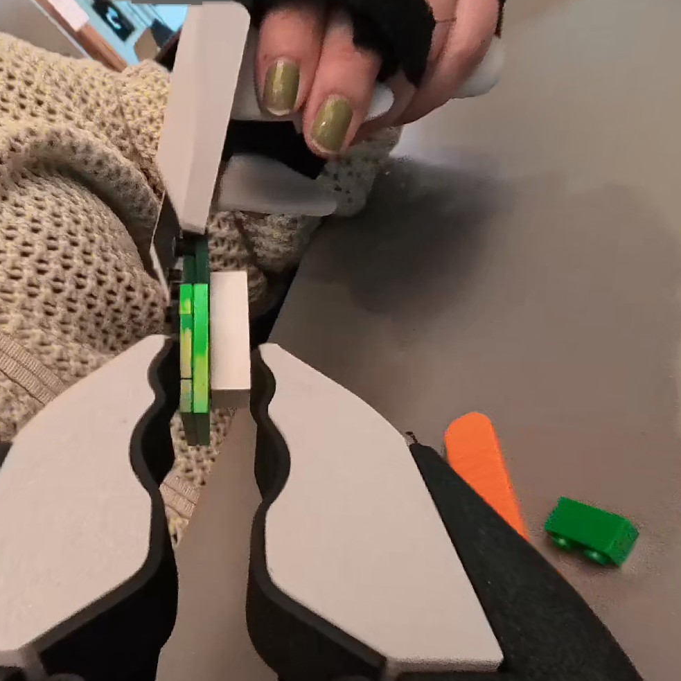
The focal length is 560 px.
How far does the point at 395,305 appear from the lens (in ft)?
0.905

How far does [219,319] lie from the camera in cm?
13.5

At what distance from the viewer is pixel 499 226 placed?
0.266 meters

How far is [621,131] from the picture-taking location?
25.8 cm

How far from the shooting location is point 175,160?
13.3 cm

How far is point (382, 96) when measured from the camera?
166 mm

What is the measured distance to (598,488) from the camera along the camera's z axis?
0.536 ft

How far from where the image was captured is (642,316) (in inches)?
7.59

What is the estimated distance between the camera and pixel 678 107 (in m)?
0.247
